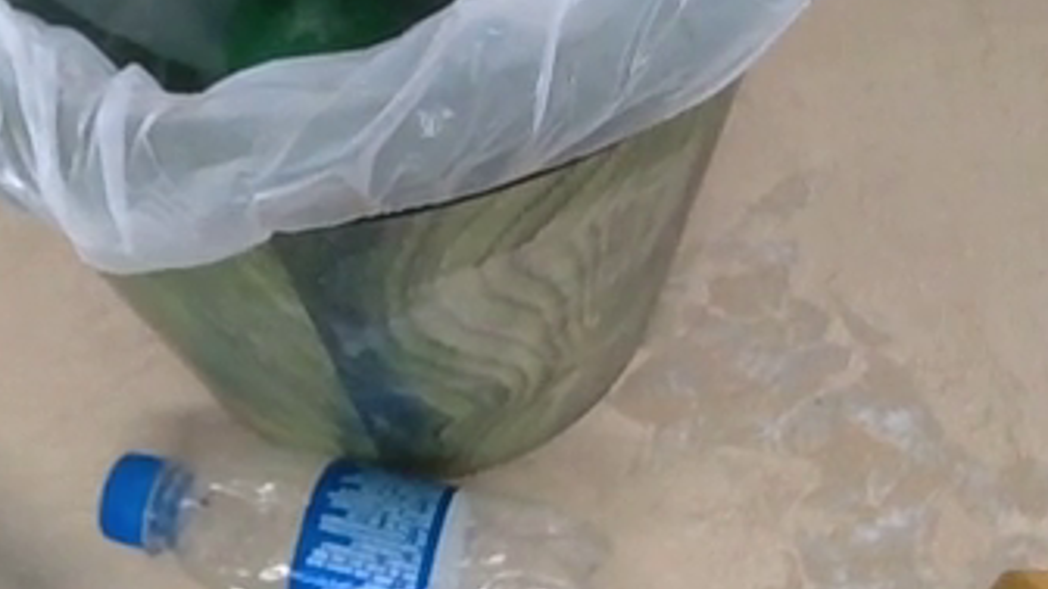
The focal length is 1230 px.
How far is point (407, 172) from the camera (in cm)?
18.1
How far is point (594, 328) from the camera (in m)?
0.33
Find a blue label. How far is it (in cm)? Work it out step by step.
Pixel: (369, 537)
Edges: (296, 545), (429, 577)
Size in the image = √((429 − 296)² + (577 − 545)²) = 137 px
Real size ≈ 4.0 cm
Distance from the camera = focal length × real size ÷ size in the image = 1230 × 4.0 ÷ 137 = 35.9 cm
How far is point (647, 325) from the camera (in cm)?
40.7
